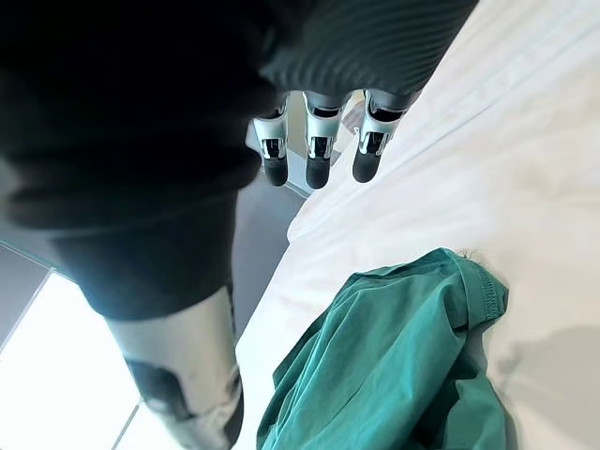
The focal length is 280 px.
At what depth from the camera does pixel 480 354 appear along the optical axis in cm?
20.9

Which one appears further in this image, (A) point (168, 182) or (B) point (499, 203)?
(B) point (499, 203)

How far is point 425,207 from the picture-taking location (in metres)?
0.39

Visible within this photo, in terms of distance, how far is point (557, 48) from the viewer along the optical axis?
0.32 metres

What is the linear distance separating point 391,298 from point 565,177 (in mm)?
173

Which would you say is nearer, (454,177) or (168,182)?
(168,182)

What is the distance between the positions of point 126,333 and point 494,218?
1.026 feet

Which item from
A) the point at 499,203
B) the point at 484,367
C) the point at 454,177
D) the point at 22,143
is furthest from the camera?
the point at 454,177

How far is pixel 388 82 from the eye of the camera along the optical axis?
0.287ft

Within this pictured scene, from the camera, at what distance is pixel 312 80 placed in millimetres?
80

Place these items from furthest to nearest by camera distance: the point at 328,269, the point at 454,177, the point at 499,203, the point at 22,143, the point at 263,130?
1. the point at 328,269
2. the point at 454,177
3. the point at 499,203
4. the point at 263,130
5. the point at 22,143

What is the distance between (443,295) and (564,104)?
238 mm

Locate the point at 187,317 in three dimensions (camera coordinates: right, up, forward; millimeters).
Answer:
(-29, -22, 78)

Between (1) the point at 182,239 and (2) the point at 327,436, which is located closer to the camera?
(1) the point at 182,239

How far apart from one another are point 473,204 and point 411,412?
0.23m

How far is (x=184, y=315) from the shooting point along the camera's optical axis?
0.255ft

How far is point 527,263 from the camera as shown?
0.22 m

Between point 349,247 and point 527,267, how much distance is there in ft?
1.14

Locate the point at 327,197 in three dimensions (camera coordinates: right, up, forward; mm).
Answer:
(117, 129, 944)

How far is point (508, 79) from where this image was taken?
0.38m

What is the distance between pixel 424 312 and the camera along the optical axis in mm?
209

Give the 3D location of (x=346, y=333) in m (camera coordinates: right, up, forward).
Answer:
(0.051, -0.092, 0.267)

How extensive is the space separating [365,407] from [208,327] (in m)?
0.18
